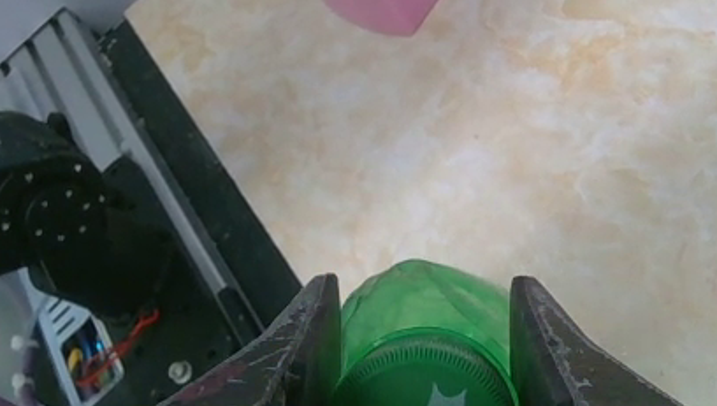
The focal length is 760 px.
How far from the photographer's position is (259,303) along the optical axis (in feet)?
1.583

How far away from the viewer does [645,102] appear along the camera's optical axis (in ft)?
1.322

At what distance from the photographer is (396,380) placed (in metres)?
0.112

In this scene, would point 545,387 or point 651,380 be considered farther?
point 651,380

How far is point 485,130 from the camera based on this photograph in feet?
1.464

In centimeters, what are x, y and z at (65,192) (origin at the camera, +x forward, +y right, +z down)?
(41.6, -15.0, -0.6)

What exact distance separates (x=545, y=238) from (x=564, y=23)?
5.46 inches

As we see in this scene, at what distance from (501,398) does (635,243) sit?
0.952ft

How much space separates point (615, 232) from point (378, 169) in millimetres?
155

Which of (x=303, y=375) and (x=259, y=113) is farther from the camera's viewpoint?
(x=259, y=113)

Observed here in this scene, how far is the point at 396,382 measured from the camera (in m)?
0.112

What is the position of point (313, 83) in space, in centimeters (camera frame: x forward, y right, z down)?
(53.0, -2.9, -8.3)

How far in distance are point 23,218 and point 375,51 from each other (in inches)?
9.32

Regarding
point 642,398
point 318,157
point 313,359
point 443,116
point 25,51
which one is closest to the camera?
point 642,398

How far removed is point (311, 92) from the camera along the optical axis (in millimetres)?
527

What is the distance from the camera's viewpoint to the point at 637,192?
38.6cm

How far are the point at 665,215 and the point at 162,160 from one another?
1.186 feet

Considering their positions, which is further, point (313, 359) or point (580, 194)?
point (580, 194)

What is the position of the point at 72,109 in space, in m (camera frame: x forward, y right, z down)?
(0.640, -0.227, -0.076)

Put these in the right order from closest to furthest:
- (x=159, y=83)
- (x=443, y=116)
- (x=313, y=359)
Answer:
(x=313, y=359) → (x=443, y=116) → (x=159, y=83)

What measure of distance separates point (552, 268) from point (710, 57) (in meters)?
0.145

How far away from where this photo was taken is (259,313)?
481 mm

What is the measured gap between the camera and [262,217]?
1.656 ft
